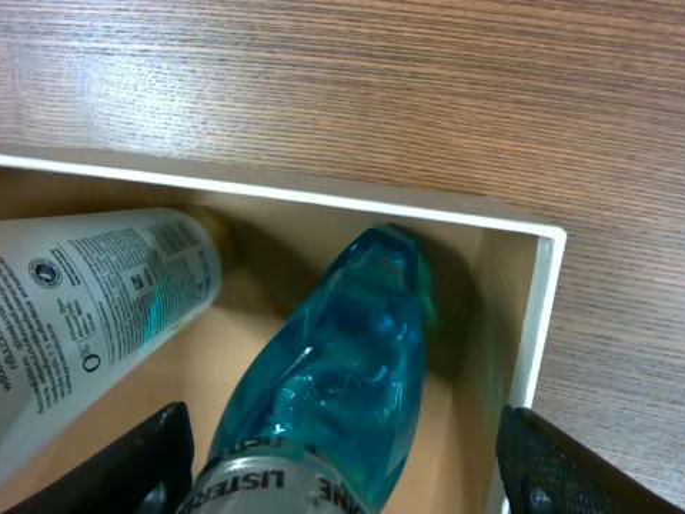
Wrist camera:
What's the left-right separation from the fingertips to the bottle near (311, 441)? 0.9 cm to the left.
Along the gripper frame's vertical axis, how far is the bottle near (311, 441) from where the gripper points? 0.3 cm down.
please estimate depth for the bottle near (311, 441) Approximately 9.5 cm.
